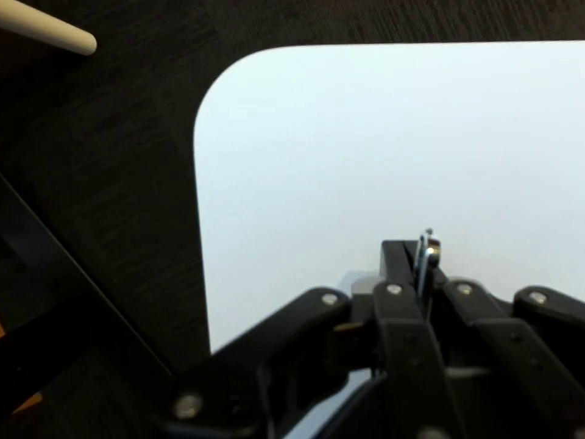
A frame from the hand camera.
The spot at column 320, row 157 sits 18.9 cm from the camera.
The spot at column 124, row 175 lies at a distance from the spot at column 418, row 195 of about 78.2 cm.
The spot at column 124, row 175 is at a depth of 87.1 cm.
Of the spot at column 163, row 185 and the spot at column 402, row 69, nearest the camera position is the spot at column 402, row 69.
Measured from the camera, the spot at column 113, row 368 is 91.6 cm away.
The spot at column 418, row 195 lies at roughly 18.7 cm from the camera.
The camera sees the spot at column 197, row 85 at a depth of 84.2 cm.
